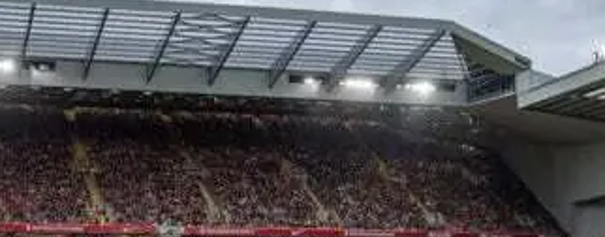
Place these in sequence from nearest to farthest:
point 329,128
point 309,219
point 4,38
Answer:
point 4,38
point 309,219
point 329,128

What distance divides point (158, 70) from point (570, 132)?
93.2 ft

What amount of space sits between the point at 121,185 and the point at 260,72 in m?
11.2

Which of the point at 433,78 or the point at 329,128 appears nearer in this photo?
the point at 433,78

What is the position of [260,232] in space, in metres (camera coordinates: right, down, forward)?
(-2.57, 6.94, 64.52)

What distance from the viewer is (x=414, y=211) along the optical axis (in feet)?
233

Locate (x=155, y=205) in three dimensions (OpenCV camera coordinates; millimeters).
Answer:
(-8979, 5324, 63996)

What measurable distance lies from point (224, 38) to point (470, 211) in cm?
2428

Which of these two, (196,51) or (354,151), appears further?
(354,151)

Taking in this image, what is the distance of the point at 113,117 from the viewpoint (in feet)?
238

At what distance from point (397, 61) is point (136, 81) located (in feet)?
50.9

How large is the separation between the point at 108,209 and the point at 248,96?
1109 centimetres

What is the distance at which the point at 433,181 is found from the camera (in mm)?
75908

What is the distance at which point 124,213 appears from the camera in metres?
62.6

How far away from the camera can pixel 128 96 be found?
68.2m

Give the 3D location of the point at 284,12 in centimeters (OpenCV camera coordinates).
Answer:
(-94, -548, 5507)

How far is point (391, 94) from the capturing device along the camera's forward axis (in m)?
67.4

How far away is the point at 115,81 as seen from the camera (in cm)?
6177

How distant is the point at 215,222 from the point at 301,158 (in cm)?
1189

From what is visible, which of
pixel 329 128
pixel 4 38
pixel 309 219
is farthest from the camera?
pixel 329 128

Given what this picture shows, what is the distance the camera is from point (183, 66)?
206 ft

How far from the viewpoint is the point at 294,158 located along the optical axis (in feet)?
243
